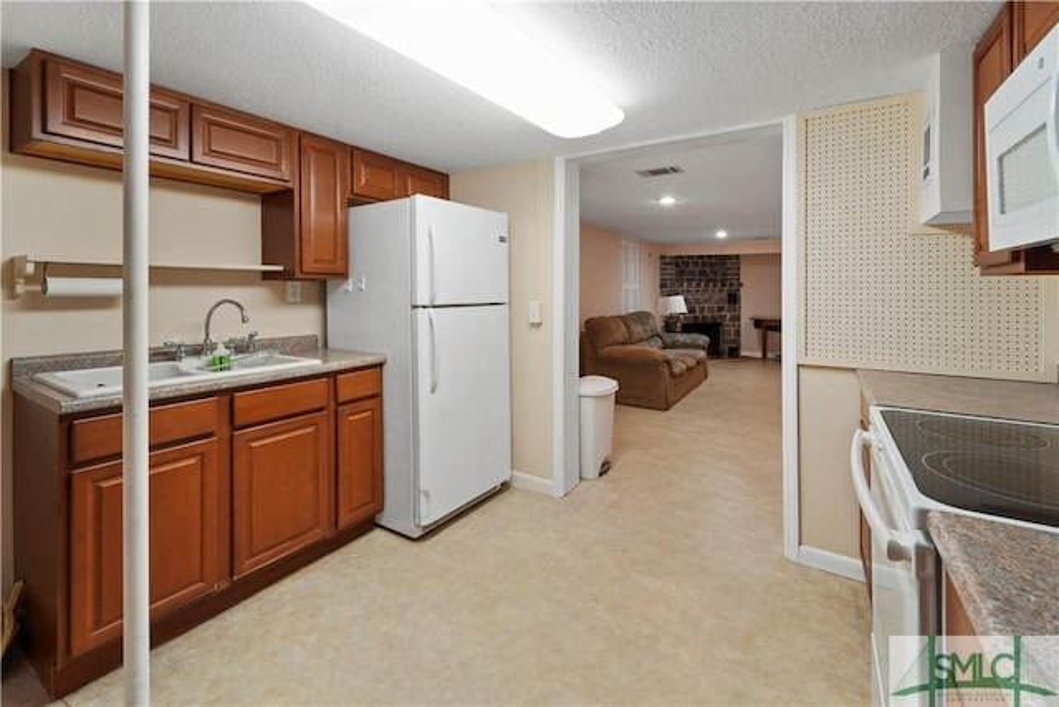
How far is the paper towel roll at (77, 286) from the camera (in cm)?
185.2
